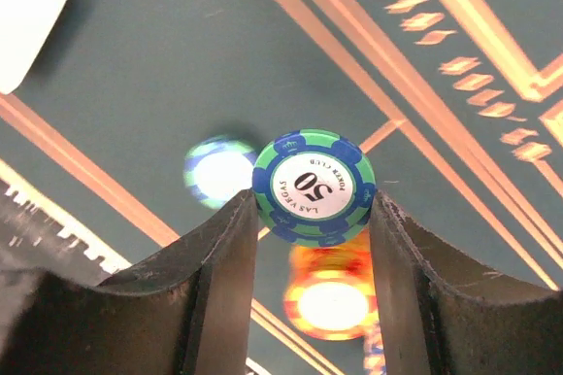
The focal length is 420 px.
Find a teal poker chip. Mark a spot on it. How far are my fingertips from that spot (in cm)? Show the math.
Where the fingertips would meet: pixel (312, 222), depth ≈ 14.8 cm
Teal poker chip: pixel (314, 181), depth ≈ 13.2 cm
Forward = object depth - fingertip depth = 13.2 - 14.8 = -1.6 cm
Right of the fingertips ≈ 0.1 cm
Down from the fingertips ≈ -1.6 cm
Total distance = √(forward² + right² + down²) = √((-1.6)² + 0.1² + (-1.6)²) = 2.3 cm
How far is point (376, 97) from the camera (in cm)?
21.9
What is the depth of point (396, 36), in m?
0.206
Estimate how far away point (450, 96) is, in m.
0.216
